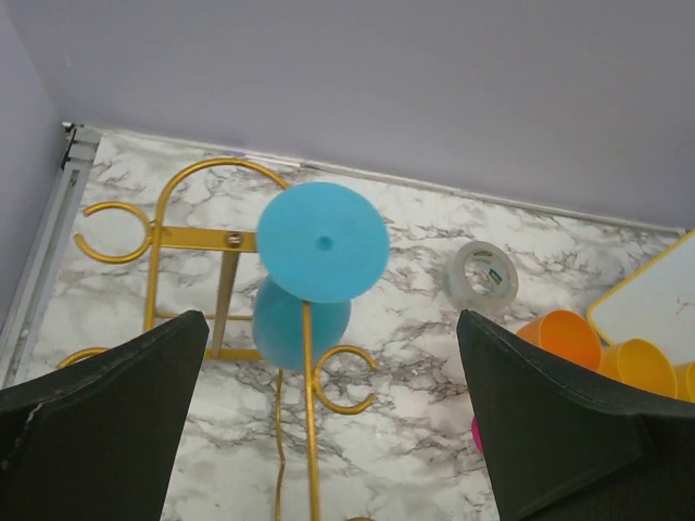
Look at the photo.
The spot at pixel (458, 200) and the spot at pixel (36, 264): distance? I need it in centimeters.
62.4 cm
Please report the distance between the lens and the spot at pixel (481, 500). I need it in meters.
0.543 m
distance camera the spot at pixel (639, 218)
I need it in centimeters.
84.5 cm
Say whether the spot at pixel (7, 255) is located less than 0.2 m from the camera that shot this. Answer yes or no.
no
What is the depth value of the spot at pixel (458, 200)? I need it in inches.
29.0 in
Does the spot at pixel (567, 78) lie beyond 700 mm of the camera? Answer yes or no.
no
